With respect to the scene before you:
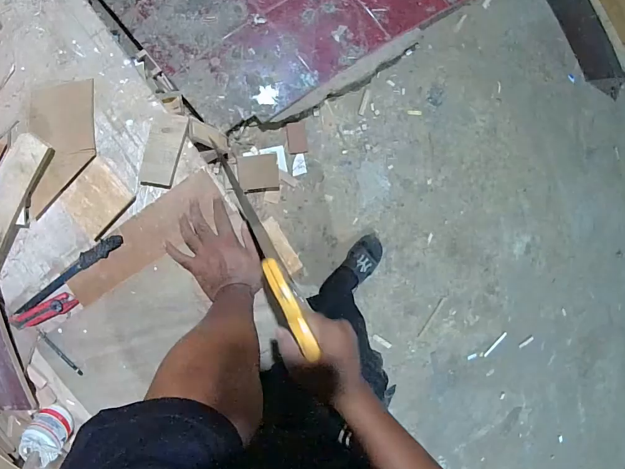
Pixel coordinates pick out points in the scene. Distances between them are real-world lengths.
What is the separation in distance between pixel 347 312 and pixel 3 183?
89.8cm

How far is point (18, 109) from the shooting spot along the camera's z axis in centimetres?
49.6

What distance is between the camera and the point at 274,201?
4.309ft

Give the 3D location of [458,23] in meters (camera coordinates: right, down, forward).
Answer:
(0.597, -0.826, 1.272)

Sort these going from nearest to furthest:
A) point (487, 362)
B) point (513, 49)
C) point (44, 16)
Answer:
point (44, 16) → point (513, 49) → point (487, 362)

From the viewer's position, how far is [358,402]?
41.9cm

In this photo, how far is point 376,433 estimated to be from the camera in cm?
40.9

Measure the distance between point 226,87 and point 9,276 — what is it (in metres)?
0.838

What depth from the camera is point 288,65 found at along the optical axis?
3.710 ft

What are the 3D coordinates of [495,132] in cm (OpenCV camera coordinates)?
(76.7, -42.5, 142.4)

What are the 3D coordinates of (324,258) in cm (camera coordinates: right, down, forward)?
(4.3, 8.6, 138.4)

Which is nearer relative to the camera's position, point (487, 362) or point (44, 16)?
point (44, 16)

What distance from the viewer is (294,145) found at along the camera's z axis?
50.87 inches

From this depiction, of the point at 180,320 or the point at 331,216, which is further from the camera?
the point at 331,216

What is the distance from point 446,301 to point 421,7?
3.722 feet

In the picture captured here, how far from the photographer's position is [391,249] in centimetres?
141.0

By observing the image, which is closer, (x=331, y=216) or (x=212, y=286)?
(x=212, y=286)

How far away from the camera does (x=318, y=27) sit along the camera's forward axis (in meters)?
1.118

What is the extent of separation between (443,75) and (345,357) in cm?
125.6

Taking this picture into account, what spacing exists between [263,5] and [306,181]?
2.057 feet

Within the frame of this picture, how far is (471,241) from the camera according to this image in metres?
1.479

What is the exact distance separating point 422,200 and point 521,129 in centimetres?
59.9

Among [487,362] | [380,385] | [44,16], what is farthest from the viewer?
[487,362]
